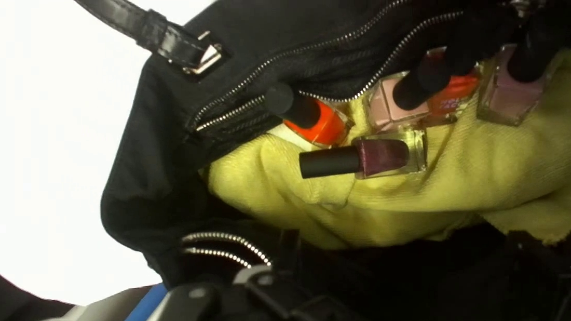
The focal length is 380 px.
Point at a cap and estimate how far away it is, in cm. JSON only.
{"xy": [294, 107], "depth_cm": 18.6}
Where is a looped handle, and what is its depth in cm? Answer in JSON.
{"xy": [160, 35], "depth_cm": 15.9}
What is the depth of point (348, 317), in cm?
9.1
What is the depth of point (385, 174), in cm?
23.9
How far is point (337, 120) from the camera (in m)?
0.215
